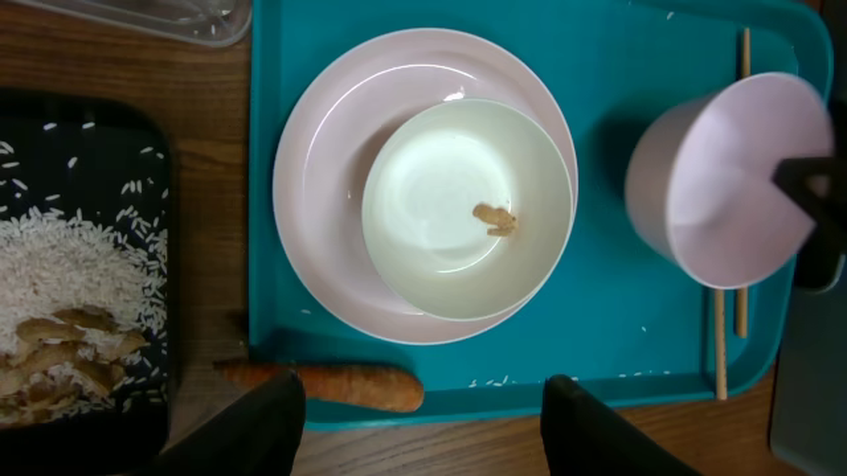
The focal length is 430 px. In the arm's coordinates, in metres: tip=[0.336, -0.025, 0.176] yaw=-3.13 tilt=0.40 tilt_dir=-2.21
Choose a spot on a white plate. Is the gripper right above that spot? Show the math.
White plate: at (416, 68)
Spot straight below the gripper: (352, 254)
Gap right in the picture ≈ 0.036 m
Gap up in the picture ≈ 0.109 m
Picture right, in the arm's axes = (cos(yaw), sin(yaw)) = (cos(-3.13), sin(-3.13)) = (-1.000, -0.012)
Picture up, in the arm's axes = (-sin(yaw), cos(yaw)) = (0.012, -1.000)
Move = gap right × picture right + gap up × picture up = 0.036 × (-1.000, -0.012) + 0.109 × (0.012, -1.000) = (-0.035, -0.109) m
New position = tip + move = (0.336, -0.025) + (-0.035, -0.109) = (0.301, -0.134) m
Distance to move = √((-0.035)² + (-0.109)²) = 0.114 m
Lined up (within 0.02 m)? 0.114 ≥ 0.02, so no
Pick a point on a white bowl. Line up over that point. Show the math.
White bowl: at (469, 156)
Spot straight below the gripper: (352, 254)
Gap right in the picture ≈ 0.073 m
Gap up in the picture ≈ 0.060 m
Picture right, in the arm's axes = (cos(yaw), sin(yaw)) = (cos(-3.13), sin(-3.13)) = (-1.000, -0.012)
Picture up, in the arm's axes = (-sin(yaw), cos(yaw)) = (0.012, -1.000)
Move = gap right × picture right + gap up × picture up = 0.073 × (-1.000, -0.012) + 0.060 × (0.012, -1.000) = (-0.072, -0.061) m
New position = tip + move = (0.336, -0.025) + (-0.072, -0.061) = (0.264, -0.086) m
Distance to move = √((-0.072)² + (-0.061)²) = 0.094 m
Lined up already (within 0.02 m)? 0.094 ≥ 0.02, so no
